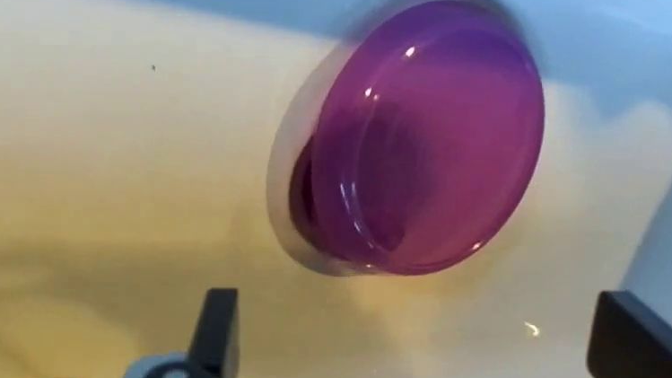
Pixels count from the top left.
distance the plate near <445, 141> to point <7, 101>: 261 millimeters
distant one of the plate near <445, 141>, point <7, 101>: the plate near <445, 141>
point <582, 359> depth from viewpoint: 640 millimeters
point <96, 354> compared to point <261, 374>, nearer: point <96, 354>
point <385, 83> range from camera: 394 millimeters
